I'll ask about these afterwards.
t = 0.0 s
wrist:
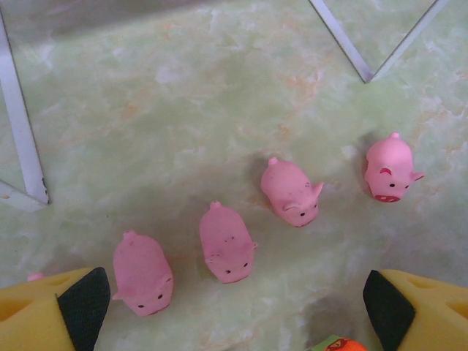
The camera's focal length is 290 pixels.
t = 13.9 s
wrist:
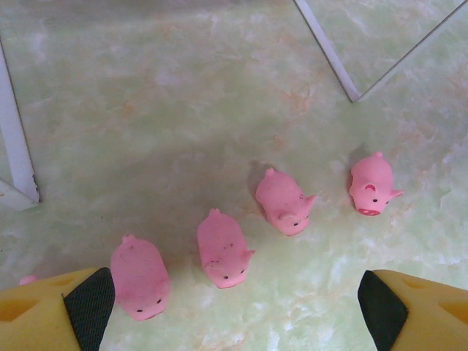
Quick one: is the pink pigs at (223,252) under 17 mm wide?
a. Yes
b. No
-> b. No
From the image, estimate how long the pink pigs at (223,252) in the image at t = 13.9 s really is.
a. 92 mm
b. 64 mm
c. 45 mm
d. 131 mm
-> c. 45 mm
